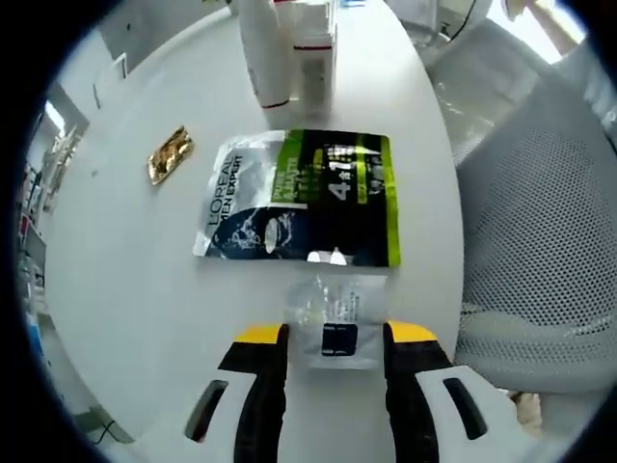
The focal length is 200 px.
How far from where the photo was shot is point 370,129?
16.9 centimetres

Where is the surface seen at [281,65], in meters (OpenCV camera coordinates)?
(-0.033, -0.119, 0.101)

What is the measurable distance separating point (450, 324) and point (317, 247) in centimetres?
12.1

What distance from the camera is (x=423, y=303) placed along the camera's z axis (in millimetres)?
133

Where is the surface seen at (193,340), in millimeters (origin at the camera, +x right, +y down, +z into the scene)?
(-109, 82, 122)

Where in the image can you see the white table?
(126, 251)

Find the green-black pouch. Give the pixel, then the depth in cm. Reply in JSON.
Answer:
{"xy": [297, 198], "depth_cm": 14.7}

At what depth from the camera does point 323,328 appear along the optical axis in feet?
0.40

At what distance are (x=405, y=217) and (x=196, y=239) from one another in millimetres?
168

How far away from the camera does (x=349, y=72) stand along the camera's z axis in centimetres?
19.5

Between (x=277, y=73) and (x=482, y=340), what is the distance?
255 millimetres

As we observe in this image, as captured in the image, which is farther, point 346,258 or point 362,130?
point 362,130

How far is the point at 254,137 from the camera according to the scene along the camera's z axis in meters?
0.17

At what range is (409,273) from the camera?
139 mm

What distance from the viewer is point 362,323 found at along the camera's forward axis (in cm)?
12.4

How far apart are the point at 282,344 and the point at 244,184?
12.2 centimetres

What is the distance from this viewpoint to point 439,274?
0.14 metres

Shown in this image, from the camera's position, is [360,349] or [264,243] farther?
[264,243]
